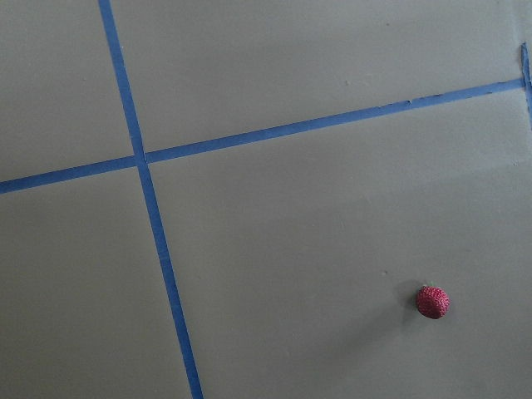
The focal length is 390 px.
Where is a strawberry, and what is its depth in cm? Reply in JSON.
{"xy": [433, 301], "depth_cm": 36.4}
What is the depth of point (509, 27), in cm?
39.6
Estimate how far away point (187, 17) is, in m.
0.352
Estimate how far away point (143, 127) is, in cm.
35.0
